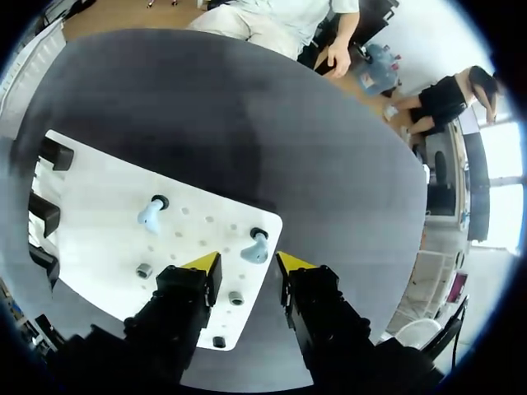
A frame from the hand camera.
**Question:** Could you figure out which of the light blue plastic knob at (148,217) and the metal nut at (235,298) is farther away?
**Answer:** The metal nut

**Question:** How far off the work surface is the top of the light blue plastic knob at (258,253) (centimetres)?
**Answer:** Around 3.9 cm

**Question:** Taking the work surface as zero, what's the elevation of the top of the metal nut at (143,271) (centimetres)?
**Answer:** Around 1.8 cm

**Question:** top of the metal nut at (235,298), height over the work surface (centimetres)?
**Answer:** Around 1.8 cm

